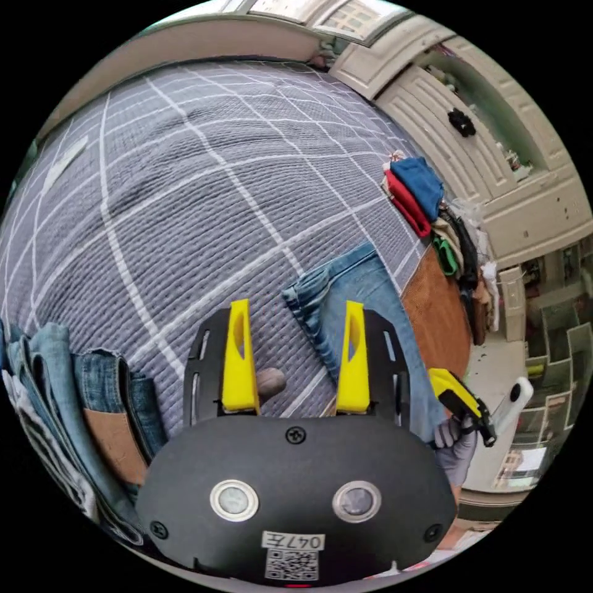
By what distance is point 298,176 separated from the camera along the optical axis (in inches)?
12.73

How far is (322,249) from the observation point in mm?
309

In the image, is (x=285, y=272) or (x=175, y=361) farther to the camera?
(x=285, y=272)

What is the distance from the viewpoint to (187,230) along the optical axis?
21.1cm

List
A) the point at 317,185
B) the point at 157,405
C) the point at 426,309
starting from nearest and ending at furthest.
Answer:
1. the point at 157,405
2. the point at 317,185
3. the point at 426,309

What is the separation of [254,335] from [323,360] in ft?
0.365

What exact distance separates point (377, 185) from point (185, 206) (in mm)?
564

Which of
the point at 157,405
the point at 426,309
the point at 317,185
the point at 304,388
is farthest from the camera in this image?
the point at 426,309

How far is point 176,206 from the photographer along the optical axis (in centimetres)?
20.8

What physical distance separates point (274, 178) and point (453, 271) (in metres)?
0.730

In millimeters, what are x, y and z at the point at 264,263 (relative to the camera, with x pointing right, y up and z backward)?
(-51, 56, -252)

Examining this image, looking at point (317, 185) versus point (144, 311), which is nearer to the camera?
point (144, 311)

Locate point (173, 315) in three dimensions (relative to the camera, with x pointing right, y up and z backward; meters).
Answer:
(-0.159, -0.018, -0.188)

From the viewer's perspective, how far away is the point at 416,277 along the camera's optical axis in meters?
0.466

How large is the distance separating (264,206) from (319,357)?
0.269 m

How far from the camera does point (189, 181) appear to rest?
0.218m

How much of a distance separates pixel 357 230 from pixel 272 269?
0.796 feet

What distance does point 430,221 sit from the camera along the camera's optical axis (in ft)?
1.587

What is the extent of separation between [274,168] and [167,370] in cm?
40.3

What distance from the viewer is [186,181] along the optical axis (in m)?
0.216

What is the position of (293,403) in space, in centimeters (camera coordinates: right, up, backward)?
(-0.7, -14.9, -23.0)

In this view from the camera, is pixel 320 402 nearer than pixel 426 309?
Yes

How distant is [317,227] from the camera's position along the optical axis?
1.024 feet
